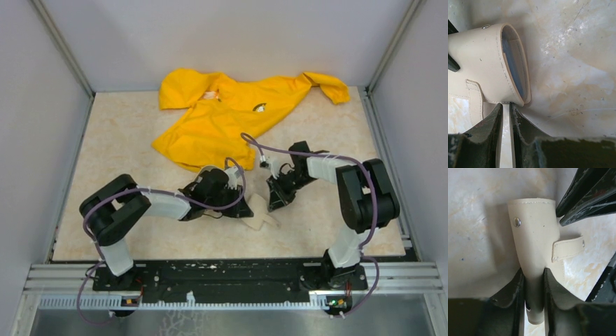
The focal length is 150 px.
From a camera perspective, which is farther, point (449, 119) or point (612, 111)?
point (449, 119)

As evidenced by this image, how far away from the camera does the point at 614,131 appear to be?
0.376ft

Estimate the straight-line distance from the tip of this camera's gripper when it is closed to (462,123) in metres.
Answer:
0.094

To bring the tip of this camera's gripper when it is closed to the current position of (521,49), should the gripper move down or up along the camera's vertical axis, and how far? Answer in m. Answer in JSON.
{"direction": "up", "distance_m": 0.050}

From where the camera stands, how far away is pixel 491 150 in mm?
76

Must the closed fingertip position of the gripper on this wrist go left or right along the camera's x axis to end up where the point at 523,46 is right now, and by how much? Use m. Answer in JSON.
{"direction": "right", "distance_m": 0.018}

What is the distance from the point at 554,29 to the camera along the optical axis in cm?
11.5

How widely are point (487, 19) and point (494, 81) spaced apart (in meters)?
0.061

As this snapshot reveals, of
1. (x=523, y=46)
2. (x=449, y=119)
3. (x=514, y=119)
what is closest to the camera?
(x=514, y=119)

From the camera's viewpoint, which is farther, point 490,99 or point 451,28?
point 490,99

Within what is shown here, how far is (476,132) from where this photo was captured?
7.5cm

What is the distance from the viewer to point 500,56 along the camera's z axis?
0.347ft

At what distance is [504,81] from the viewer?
0.394ft

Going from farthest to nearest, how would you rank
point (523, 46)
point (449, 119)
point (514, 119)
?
point (449, 119)
point (523, 46)
point (514, 119)

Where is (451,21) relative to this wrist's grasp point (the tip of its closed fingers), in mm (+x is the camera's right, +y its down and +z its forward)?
(-66, -92, 13)

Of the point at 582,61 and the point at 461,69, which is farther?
the point at 461,69

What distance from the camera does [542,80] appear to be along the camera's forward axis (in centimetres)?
12.9

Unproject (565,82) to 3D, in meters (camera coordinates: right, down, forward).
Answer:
(0.025, -0.001, 0.121)

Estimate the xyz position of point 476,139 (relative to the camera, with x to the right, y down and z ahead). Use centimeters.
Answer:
(-2.4, 2.4, 6.2)

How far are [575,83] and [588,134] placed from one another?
41mm

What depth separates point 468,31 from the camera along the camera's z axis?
0.374 ft

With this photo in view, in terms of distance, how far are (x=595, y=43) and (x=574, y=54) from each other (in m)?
0.014

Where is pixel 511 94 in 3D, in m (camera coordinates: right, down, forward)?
(-0.018, 0.009, 0.128)

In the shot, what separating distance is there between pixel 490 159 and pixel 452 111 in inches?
6.36

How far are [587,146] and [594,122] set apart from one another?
93mm

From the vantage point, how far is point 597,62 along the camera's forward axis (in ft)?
0.355

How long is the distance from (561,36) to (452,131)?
0.207 m
